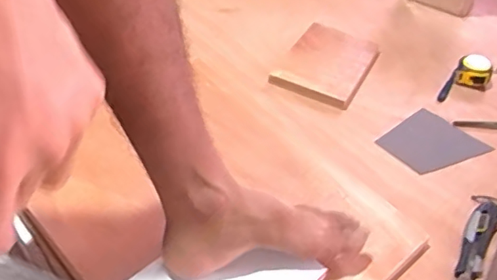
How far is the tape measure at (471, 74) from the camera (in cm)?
100.0
